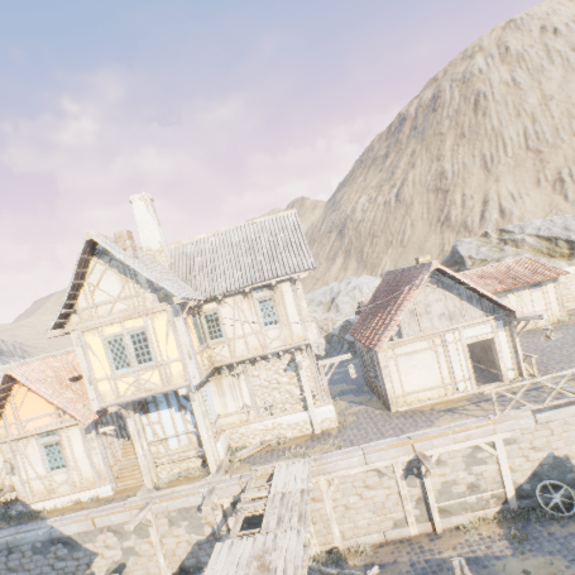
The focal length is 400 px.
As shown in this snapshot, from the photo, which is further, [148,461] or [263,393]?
[263,393]

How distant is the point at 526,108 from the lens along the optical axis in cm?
6940

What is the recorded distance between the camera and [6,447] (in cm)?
1603

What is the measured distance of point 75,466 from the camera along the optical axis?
632 inches

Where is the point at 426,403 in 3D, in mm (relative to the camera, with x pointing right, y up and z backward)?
(6090, -5210, -17819)

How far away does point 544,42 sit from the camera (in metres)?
79.0

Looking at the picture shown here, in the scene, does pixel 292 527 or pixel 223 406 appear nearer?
pixel 292 527

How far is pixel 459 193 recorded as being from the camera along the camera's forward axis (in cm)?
6554

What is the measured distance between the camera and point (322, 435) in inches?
672

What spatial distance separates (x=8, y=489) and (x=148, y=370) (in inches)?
379

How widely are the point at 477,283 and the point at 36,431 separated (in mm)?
26877

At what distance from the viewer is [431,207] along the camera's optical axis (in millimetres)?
68322

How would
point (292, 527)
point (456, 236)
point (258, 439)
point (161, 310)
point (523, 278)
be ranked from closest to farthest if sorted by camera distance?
1. point (292, 527)
2. point (161, 310)
3. point (258, 439)
4. point (523, 278)
5. point (456, 236)

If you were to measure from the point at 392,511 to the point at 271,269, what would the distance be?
10.5 metres

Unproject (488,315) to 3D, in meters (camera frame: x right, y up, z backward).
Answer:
(8.56, -1.29, -17.84)

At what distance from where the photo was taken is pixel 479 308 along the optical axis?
703 inches

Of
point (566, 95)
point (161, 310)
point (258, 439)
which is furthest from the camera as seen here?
point (566, 95)

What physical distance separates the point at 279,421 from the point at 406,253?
170ft

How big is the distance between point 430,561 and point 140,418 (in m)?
11.8

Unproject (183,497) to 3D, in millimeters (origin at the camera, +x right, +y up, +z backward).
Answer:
(-3859, -7799, -14109)

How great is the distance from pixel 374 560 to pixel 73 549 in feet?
36.6

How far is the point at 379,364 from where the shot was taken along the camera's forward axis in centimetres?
1798
